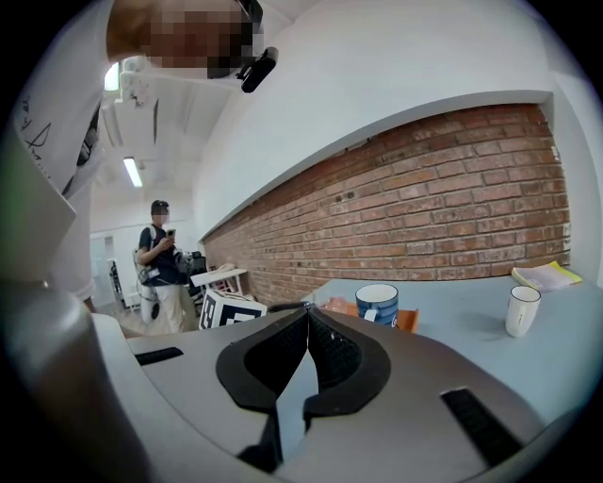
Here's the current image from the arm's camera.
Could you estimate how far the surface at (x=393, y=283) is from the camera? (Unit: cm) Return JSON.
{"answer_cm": 57.2}

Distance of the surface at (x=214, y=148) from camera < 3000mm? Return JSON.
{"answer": true}

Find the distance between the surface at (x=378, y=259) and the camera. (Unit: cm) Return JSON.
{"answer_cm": 63.0}

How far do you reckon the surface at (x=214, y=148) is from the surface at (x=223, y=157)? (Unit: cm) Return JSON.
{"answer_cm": 60.3}

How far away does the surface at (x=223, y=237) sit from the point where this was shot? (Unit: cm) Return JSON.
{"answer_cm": 206.6}

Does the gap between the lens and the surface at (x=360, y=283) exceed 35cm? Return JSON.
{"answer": true}

